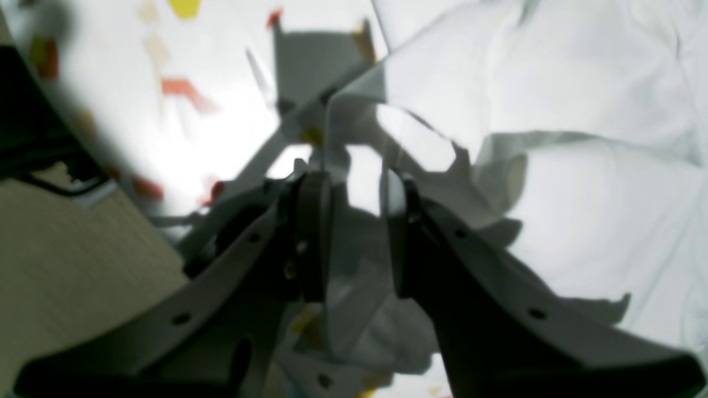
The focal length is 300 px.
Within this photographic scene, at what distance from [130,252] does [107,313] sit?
174 millimetres

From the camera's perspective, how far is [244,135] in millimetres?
116

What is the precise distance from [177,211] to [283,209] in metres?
0.054

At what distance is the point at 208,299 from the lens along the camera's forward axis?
0.198 ft

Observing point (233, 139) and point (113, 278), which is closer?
point (233, 139)

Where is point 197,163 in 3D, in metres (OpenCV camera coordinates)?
(-0.060, -0.014, 0.114)

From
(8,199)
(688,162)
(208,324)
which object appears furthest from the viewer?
(8,199)

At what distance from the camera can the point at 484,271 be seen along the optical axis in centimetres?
6.6

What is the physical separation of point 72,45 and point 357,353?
0.160m

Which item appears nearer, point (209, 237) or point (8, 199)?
point (209, 237)

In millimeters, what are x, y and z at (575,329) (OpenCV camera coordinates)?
(37, 22, 51)

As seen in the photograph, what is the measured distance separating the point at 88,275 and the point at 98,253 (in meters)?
0.062

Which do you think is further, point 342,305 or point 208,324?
point 342,305

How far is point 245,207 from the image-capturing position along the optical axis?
0.397 ft

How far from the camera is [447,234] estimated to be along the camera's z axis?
0.260ft

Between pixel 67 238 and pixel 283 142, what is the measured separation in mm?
860

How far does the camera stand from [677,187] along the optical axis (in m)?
0.164

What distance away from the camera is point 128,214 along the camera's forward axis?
707 millimetres

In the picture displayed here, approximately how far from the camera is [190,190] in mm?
116

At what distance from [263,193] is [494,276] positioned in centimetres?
9.0

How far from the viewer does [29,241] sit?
26.42 inches

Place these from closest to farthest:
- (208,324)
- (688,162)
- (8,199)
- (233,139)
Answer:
(208,324)
(233,139)
(688,162)
(8,199)

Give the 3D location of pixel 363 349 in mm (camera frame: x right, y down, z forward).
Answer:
(4, 71, 143)
